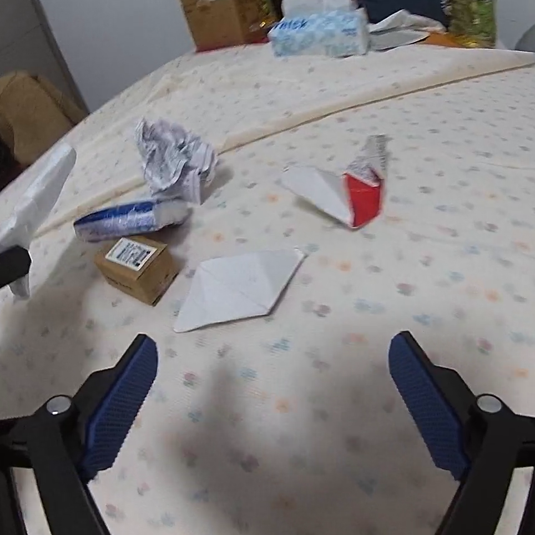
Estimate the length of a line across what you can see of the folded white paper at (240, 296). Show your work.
True span ≈ 3.5 cm
Edge pixels: (232, 256), (245, 319)
Apparent span = sqrt((245 - 232)^2 + (319 - 256)^2) = 64 px
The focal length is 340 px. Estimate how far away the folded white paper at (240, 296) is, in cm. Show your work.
Depth = focal length * true span / apparent span = 340 * 3.5 / 64 = 18.6 cm
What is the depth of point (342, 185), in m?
0.202
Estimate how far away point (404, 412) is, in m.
0.133
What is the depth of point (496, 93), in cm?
30.7
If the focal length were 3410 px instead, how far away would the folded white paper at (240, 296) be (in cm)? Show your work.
Depth = focal length * true span / apparent span = 3410 * 3.5 / 64 = 186.5 cm
